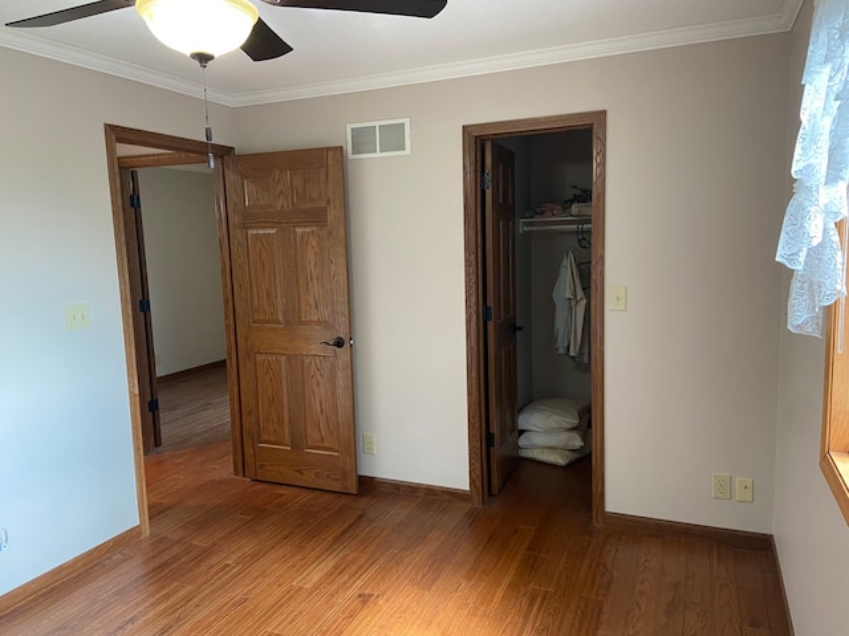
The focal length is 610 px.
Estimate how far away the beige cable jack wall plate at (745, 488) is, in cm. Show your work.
Endpoints: (743, 477), (744, 502)
Physical size: about 11.9 cm
Apparent size = sqrt((744 - 743)^2 + (502 - 477)^2) = 25 px
Depth = focal length * physical size / apparent size = 610 * 11.9 / 25 = 290.4 cm
